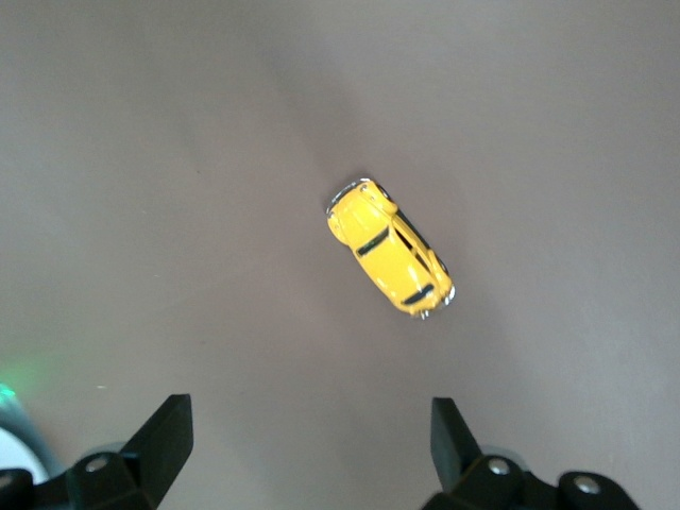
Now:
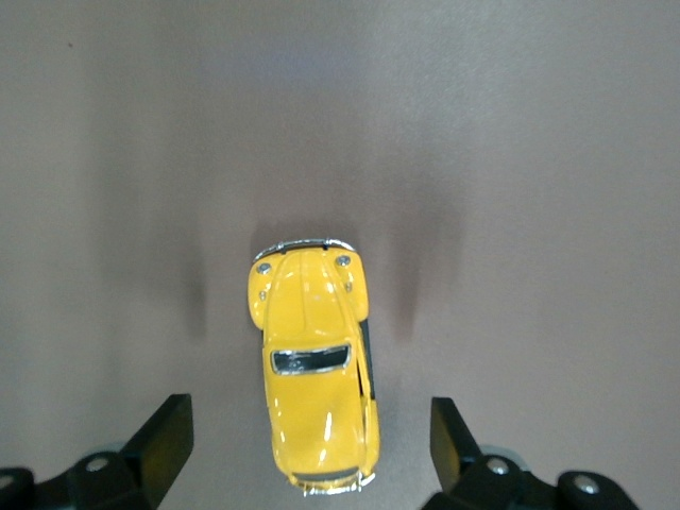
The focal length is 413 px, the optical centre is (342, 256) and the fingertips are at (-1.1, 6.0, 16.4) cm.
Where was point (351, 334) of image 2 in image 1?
[386, 220]
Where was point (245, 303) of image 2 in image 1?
[333, 235]
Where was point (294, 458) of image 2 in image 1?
[395, 291]
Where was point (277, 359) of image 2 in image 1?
[359, 251]
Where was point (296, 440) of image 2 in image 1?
[390, 282]
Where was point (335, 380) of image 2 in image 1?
[389, 245]
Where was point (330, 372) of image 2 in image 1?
[384, 242]
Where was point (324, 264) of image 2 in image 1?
[357, 195]
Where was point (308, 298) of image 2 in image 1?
[357, 216]
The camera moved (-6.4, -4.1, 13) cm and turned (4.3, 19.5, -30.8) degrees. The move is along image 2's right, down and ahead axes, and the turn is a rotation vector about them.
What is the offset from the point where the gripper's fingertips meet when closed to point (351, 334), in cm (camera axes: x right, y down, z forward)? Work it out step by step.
Same point in image 1: (386, 220)
Lens distortion: small
Without the rotation = (386, 220) rotated by (-4.3, -19.5, 30.8) degrees = (255, 240)
Parallax in x = 255 − 351 = -96 px
Pixels from centre = 255 − 342 = -87 px
Depth = (focal length × move right − pixels from centre × move ahead) / parallax = (413 × (-6.4) − (-87) × 13) / (-96) = (-2643.2 − (-1131)) / (-96) = -1512.2 / (-96) = 15.8 cm
Right of the camera = (x − centre x) × depth / focal length = (351 − 342) × 15.8 / 413 = 0.3 cm
Down from the camera = (y − centre y) × depth / focal length = (334 − 256) × 15.8 / 413 = 3.0 cm
Offset = (right, down, depth) − fingertips = (0.3, 3.0, 15.8) − (-1.1, 6.0, 16.4) = (1.4, -3.0, -0.6) cm
If I closed now, would that point be between the fingertips? no
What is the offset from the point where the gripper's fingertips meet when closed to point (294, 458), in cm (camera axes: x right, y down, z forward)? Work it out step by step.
Same point in image 1: (395, 291)
Lens distortion: small
Without the rotation = (395, 291) rotated by (-4.3, -19.5, 30.8) degrees = (224, 307)
Parallax in y = 307 − 458 = -151 px
Pixels from centre = 307 − 256 = 51 px
Depth = (focal length × move down − pixels from centre × move ahead) / parallax = (413 × (-4.1) − 51 × 13) / (-151) = (-1693.3 − 663) / (-151) = -2356.3 / (-151) = 15.6 cm
Right of the camera = (x − centre x) × depth / focal length = (294 − 342) × 15.6 / 413 = -1.8 cm
Down from the camera = (y − centre y) × depth / focal length = (458 − 256) × 15.6 / 413 = 7.6 cm
Offset = (right, down, depth) − fingertips = (-1.8, 7.6, 15.6) − (-1.1, 6.0, 16.4) = (-0.7, 1.6, -0.8) cm
If I closed now, would that point be between the fingertips? maybe
